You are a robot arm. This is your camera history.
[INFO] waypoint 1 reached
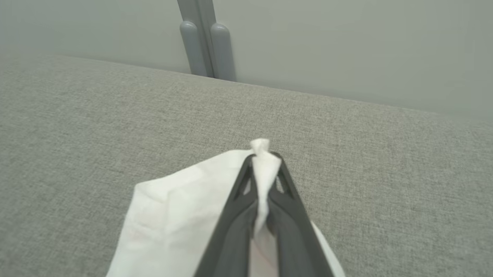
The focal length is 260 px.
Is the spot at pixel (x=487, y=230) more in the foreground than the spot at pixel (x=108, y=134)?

yes

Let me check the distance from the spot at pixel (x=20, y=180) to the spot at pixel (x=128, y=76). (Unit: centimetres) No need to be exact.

13

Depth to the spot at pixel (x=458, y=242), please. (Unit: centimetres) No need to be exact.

14

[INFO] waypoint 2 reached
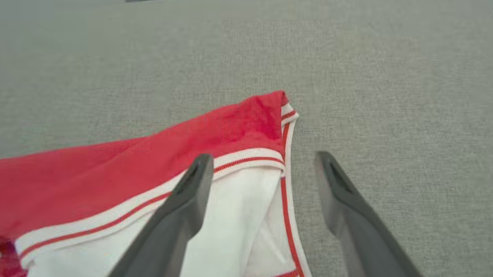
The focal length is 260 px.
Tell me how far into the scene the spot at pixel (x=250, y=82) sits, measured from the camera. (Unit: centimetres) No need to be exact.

23

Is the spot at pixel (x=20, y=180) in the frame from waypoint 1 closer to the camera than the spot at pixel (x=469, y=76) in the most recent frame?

yes

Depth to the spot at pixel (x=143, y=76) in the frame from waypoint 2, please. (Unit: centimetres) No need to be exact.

25

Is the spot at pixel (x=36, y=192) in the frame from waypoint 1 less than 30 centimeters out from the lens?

yes

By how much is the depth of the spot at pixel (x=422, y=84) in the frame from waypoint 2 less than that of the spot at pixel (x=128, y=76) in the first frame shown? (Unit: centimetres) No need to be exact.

4

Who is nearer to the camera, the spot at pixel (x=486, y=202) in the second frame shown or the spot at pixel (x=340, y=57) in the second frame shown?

spot at pixel (x=486, y=202) in the second frame shown

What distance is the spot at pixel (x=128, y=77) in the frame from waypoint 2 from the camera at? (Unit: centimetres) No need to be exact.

25

